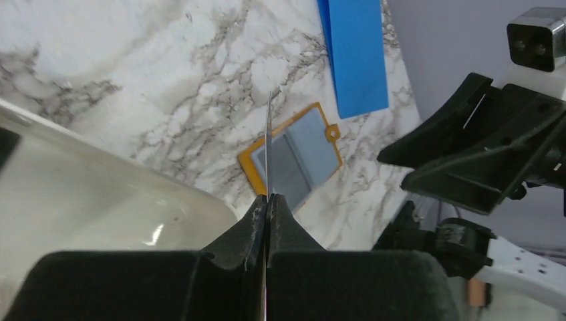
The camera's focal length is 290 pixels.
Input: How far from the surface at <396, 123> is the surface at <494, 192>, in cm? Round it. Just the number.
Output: 37
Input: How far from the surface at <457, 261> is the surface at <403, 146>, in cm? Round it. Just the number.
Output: 28
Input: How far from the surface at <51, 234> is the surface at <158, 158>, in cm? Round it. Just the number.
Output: 10
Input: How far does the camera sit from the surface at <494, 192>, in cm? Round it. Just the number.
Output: 23
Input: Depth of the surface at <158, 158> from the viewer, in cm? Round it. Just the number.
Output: 26
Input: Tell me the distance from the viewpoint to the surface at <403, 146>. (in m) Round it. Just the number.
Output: 0.27
